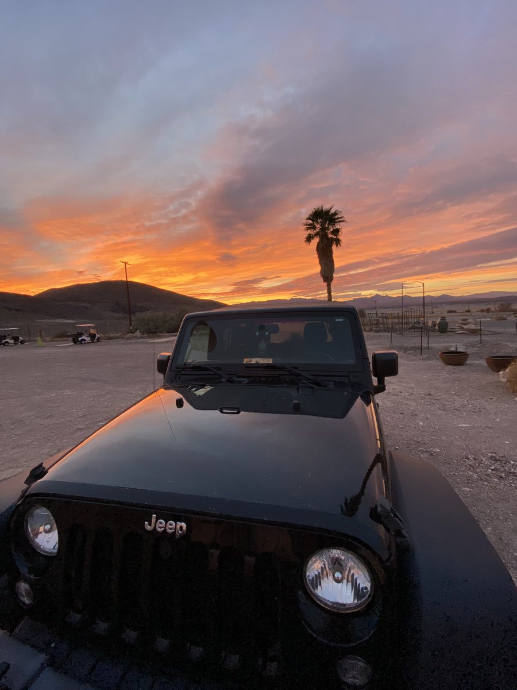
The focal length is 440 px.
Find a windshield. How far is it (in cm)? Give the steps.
Position in the image: (270, 338)
Edges: (180, 342), (355, 337)
Size in the image = √((355 − 180)² + (342 − 337)²) = 175 px
True size ≈ 124.8 cm
Distance = focal length × true size ÷ size in the image = 440 × 124.8 ÷ 175 = 313.8 cm
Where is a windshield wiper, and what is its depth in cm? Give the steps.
Position in the image: (290, 370)
Edges: (245, 364), (326, 383)
Size in the image = √((326 − 245)² + (383 − 364)²) = 83 px
True size ≈ 53.5 cm
Distance = focal length × true size ÷ size in the image = 440 × 53.5 ÷ 83 = 283.6 cm
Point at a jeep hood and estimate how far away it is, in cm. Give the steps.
Position in the image: (237, 455)
Edges: (55, 463), (383, 458)
Size in the image = √((383 − 55)² + (463 − 458)²) = 328 px
True size ≈ 141.9 cm
Distance = focal length × true size ÷ size in the image = 440 × 141.9 ÷ 328 = 190.4 cm
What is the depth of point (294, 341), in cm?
314.0
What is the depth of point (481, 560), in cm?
172.0
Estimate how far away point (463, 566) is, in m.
1.687
